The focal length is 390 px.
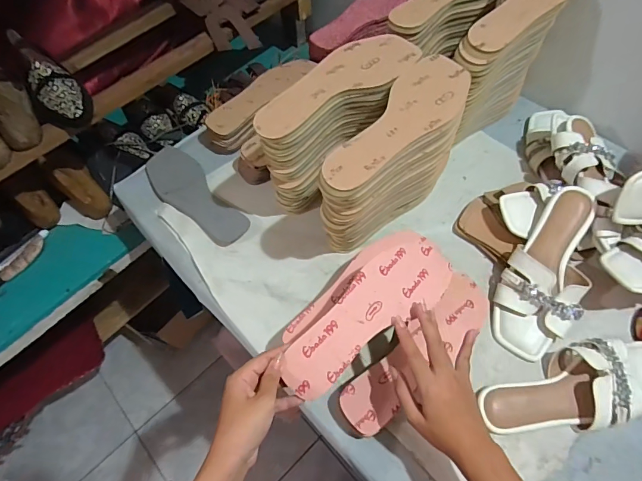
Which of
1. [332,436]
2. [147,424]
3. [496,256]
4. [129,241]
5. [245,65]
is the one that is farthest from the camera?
[147,424]

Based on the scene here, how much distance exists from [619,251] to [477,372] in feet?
0.82

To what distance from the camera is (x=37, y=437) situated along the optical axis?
3.795ft

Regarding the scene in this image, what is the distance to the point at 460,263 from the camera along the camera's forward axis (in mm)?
590

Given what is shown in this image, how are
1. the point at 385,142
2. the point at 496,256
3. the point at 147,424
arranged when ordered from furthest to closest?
the point at 147,424 → the point at 496,256 → the point at 385,142

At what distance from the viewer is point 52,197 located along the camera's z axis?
32.85 inches

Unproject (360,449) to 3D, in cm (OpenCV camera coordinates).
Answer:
(4.7, 25.0, 46.1)

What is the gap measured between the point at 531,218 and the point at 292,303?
0.37 meters

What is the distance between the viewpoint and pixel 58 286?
747 mm

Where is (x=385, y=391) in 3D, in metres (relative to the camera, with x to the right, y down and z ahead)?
(0.077, 0.180, 0.460)

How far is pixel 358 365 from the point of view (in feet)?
1.68

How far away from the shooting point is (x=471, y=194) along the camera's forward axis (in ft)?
2.08

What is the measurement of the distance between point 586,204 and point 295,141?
0.41 meters

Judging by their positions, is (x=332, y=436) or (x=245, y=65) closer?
(x=332, y=436)

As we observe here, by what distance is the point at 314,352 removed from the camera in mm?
406

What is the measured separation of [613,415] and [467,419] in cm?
21.5

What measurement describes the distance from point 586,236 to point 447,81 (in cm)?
30.3

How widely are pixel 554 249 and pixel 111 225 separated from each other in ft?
2.69

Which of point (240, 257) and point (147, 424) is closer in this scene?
point (240, 257)

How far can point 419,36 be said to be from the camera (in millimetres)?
544

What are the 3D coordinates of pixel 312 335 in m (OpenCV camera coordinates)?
(-0.009, 0.101, 0.411)

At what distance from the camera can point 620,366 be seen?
0.45 metres

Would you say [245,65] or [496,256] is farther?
[245,65]
